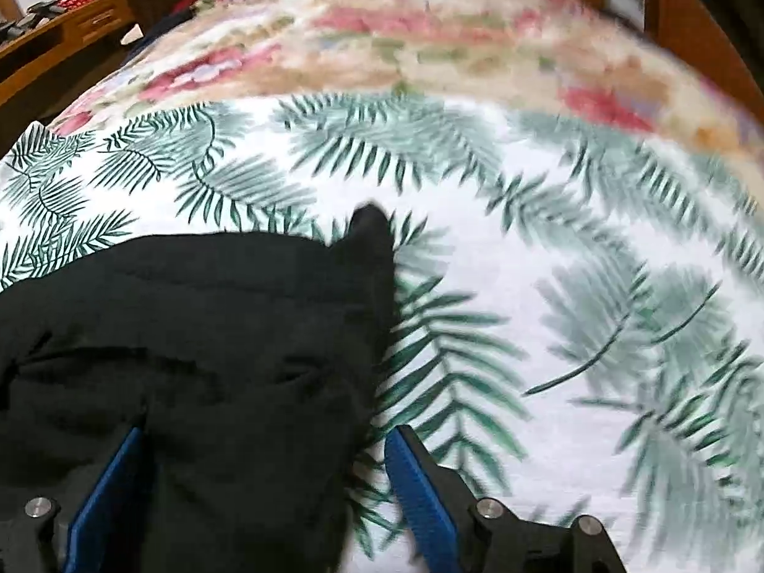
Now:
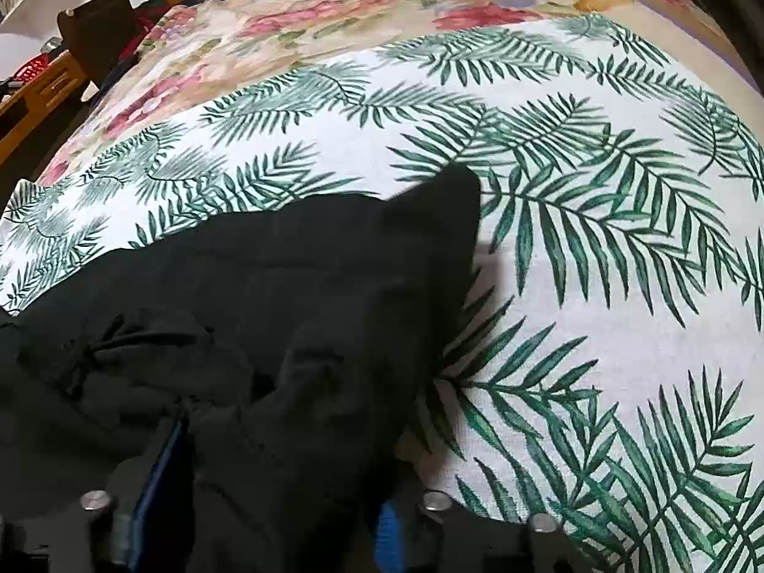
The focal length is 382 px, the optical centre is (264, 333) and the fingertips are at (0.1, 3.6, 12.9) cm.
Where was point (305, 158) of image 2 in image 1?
[435, 254]
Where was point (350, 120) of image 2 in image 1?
[490, 215]
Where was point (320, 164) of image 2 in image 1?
[457, 274]
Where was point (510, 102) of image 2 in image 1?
[655, 262]
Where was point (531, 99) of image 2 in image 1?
[675, 264]
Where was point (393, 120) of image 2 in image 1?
[542, 242]
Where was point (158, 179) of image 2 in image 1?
[210, 188]
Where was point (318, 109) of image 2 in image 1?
[446, 174]
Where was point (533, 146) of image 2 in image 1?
[674, 344]
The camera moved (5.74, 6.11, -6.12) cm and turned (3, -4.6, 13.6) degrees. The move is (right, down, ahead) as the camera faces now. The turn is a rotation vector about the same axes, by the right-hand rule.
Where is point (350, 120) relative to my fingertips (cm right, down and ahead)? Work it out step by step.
Same point in image 1: (490, 215)
Lens distortion: too large to triangulate
Depth by eye ~ 22.4 cm
Right of the camera ~ 5.8 cm
Down from the camera ~ -14.4 cm
Offset = (right, down, depth) - fingertips = (5.8, -14.4, 22.4) - (0.1, 3.6, 12.9) = (5.7, -18.0, 9.5) cm
Would the fingertips close on that exact spot? no
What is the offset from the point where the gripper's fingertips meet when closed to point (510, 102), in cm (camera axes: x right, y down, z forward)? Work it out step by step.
Same point in image 1: (655, 262)
Lens distortion: too large to triangulate
Depth by eye ~ 16.9 cm
Right of the camera ~ 15.6 cm
Down from the camera ~ -14.6 cm
Offset = (right, down, depth) - fingertips = (15.6, -14.6, 16.9) - (0.1, 3.6, 12.9) = (15.5, -18.2, 4.0) cm
Would the fingertips close on that exact spot? no
